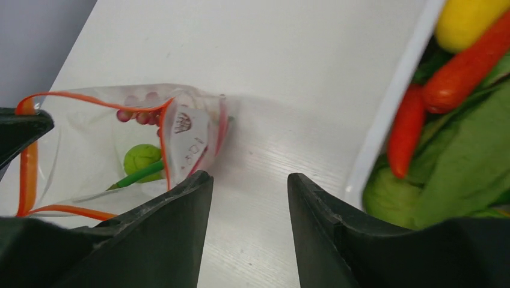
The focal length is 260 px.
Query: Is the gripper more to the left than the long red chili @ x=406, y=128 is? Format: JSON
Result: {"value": true}
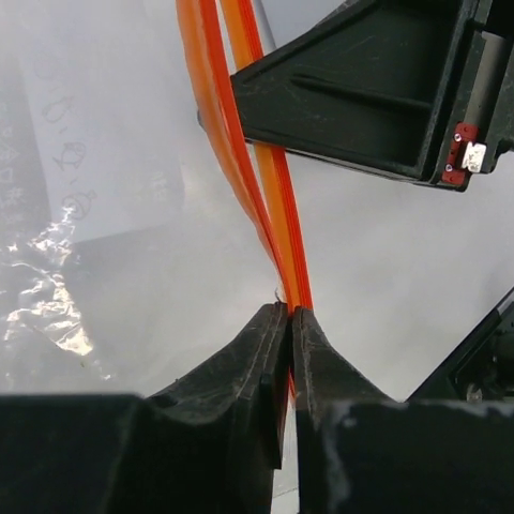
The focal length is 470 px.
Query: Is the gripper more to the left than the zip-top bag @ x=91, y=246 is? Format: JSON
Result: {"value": false}
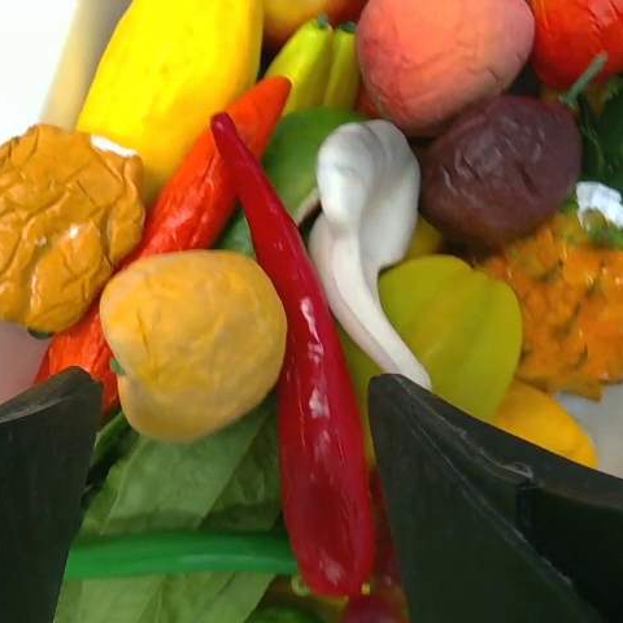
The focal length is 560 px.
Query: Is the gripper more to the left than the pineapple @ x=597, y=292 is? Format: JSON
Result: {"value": true}
